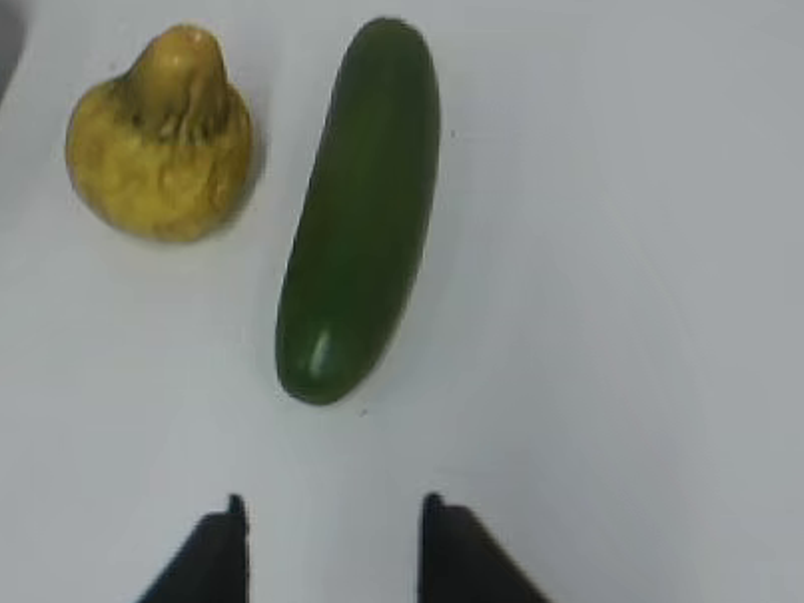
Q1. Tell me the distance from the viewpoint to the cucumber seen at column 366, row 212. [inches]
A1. About 14.3 inches.

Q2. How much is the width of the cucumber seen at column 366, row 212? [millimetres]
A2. About 47 millimetres.

